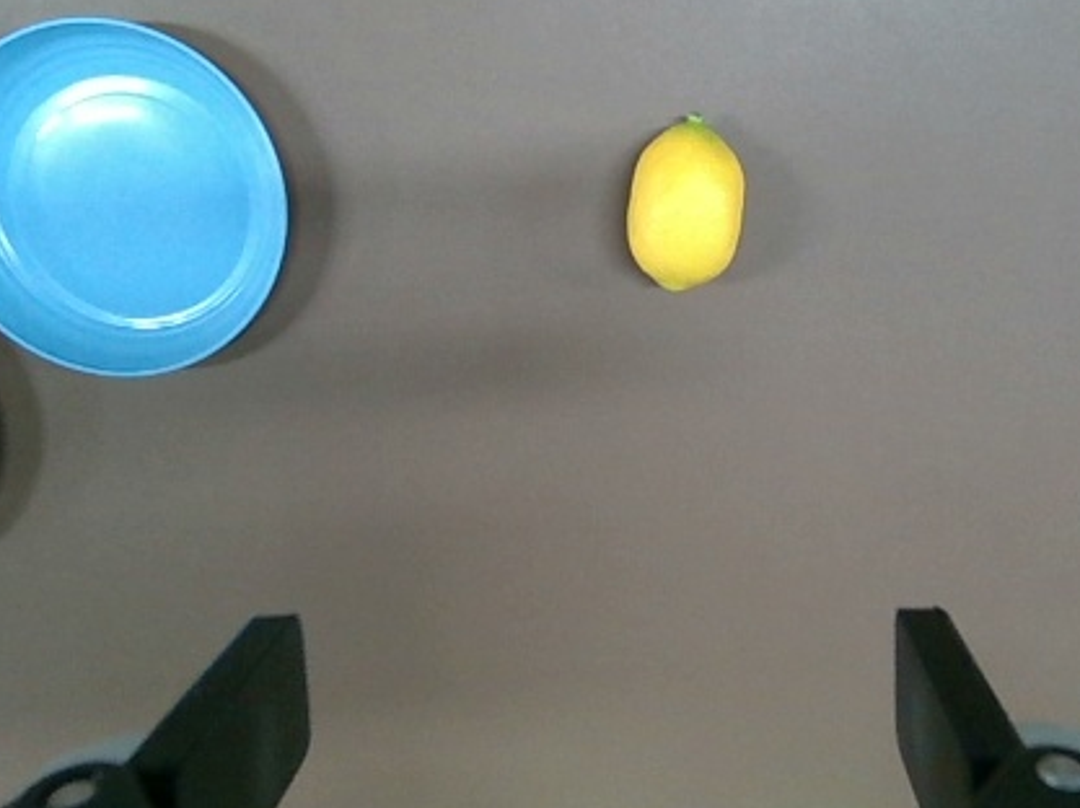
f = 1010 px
Input: I'm about to grab the lemon. How wide is it (centimetres)?
Output: About 5.9 centimeters.
Input: Please report the distance between the lens and the lemon. Give it in centimetres.
Output: Depth: 50.4 centimeters.
Input: What length does the lemon have (centimetres)?
Output: I'd put the lemon at 9.3 centimeters.
